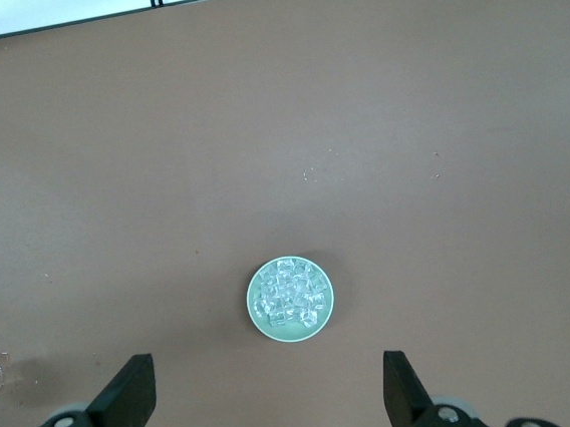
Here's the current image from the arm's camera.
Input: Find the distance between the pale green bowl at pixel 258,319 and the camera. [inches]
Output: 23.8
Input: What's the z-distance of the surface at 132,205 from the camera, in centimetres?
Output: 64.2
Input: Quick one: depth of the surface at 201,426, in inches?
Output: 25.7
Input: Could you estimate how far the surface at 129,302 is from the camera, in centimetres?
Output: 64.6
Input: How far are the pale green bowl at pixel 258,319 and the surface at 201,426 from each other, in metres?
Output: 0.225
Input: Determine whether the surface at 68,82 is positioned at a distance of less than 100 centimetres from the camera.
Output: yes
